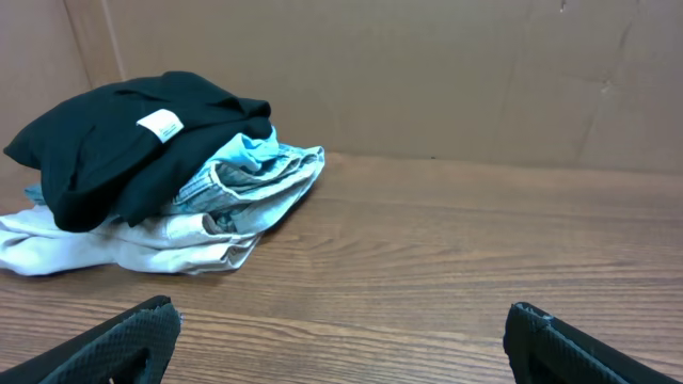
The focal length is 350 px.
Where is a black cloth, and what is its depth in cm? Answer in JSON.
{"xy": [114, 172], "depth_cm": 28.1}
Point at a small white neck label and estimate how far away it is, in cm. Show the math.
Pixel: (160, 122)
Opposite edges: (152, 114), (173, 135)
Size in the image = √((173 − 152)² + (135 − 114)²) = 30 px
Real size ≈ 2.8 cm
Distance from the camera = focal length × real size ÷ size in the image = 350 × 2.8 ÷ 30 = 32.7 cm
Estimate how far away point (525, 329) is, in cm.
8.6
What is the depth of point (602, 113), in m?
0.554
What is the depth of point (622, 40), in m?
0.501
